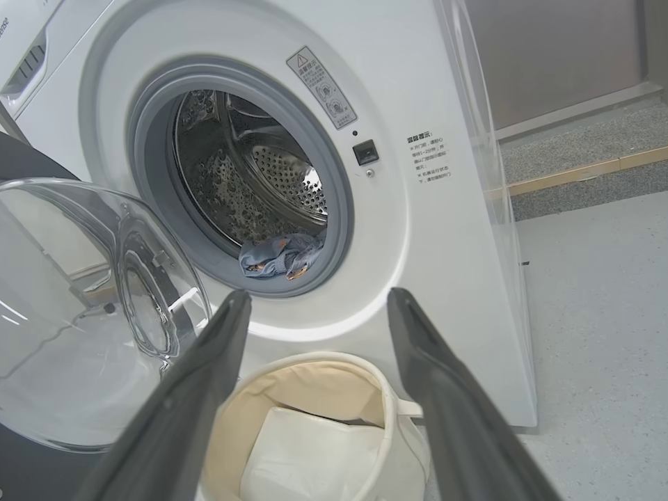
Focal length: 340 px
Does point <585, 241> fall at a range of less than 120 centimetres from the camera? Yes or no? Yes
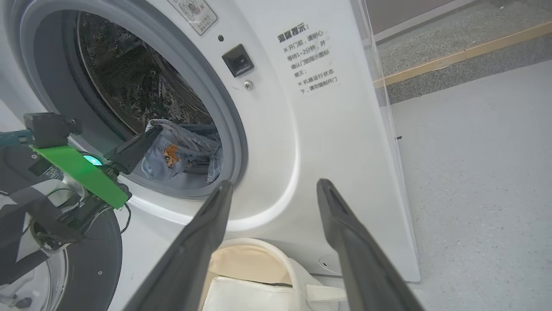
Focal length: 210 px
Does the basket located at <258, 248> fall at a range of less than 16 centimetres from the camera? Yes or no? No
